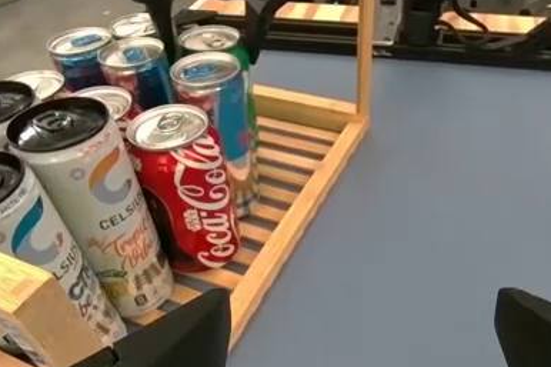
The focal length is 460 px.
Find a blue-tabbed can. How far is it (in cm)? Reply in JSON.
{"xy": [207, 79], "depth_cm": 33.6}
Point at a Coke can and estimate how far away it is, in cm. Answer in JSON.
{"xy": [176, 150], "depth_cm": 29.9}
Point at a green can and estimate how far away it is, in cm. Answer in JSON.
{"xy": [213, 37], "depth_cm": 39.1}
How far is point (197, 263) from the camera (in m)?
0.37
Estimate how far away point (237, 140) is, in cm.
37.1
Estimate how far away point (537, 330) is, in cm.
8.8
